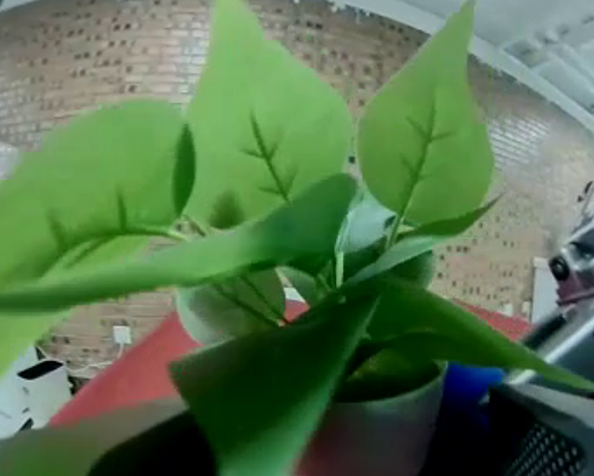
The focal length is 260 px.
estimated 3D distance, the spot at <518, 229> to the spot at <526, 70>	69.3 in
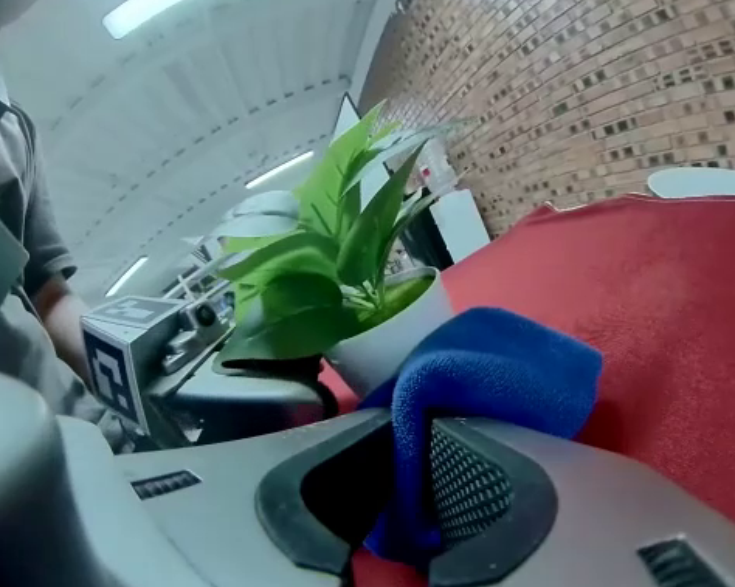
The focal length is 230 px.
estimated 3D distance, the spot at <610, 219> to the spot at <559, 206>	53.9 in
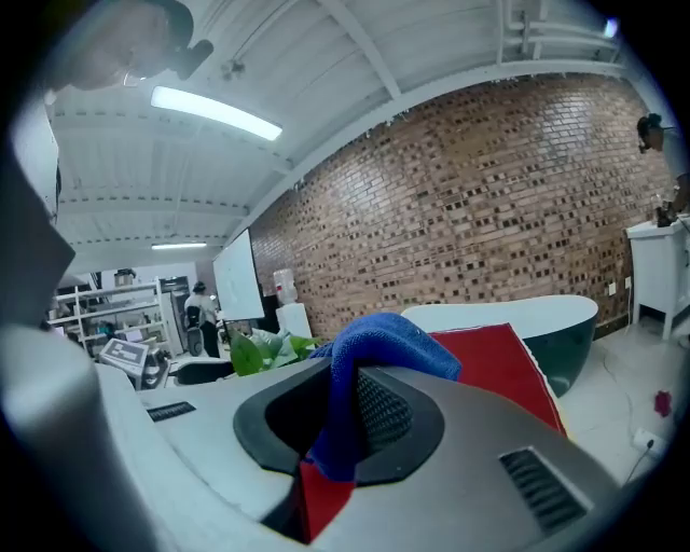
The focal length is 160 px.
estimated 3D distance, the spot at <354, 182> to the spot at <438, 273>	52.7 in
